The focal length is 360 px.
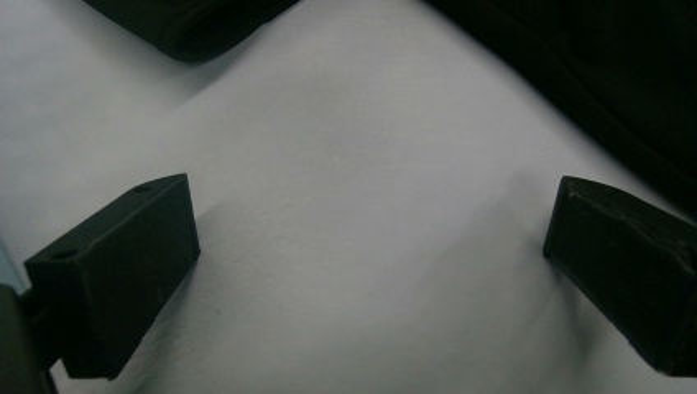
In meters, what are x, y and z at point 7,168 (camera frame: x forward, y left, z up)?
(0.104, 0.100, 0.009)

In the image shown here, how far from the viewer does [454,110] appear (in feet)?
0.38

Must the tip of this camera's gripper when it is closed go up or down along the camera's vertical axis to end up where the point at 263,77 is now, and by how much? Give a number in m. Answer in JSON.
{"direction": "up", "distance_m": 0.036}

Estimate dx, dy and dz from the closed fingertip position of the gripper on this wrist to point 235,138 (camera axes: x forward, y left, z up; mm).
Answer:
(2, 39, 13)

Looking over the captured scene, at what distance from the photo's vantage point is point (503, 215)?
4.02 inches

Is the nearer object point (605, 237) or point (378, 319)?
point (605, 237)

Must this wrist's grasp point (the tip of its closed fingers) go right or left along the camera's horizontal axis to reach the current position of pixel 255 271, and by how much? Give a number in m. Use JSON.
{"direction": "left", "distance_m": 0.029}

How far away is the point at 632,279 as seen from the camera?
6.3 centimetres

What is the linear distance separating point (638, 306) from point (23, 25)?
19.6 cm

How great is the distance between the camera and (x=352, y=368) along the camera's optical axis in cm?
8.5

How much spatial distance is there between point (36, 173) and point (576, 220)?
143 millimetres

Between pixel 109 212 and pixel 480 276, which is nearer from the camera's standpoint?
pixel 109 212

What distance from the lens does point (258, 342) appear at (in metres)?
0.09

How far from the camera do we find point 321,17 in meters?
0.13

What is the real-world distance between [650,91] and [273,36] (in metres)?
0.12

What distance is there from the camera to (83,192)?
10.2cm

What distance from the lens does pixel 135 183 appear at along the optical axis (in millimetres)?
102

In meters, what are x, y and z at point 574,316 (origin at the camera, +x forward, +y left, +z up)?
(0.091, -0.058, -0.031)

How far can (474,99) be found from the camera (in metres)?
0.12

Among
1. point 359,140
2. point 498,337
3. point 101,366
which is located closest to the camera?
point 101,366

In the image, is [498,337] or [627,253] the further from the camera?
[498,337]

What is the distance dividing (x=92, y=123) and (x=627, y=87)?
0.553 ft

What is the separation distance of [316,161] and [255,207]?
22 millimetres

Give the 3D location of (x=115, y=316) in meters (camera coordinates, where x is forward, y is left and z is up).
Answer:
(0.059, 0.039, -0.020)

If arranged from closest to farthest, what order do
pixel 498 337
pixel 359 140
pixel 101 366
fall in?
pixel 101 366, pixel 498 337, pixel 359 140

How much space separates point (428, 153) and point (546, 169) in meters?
0.04

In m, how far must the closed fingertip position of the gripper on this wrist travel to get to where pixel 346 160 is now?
0.009
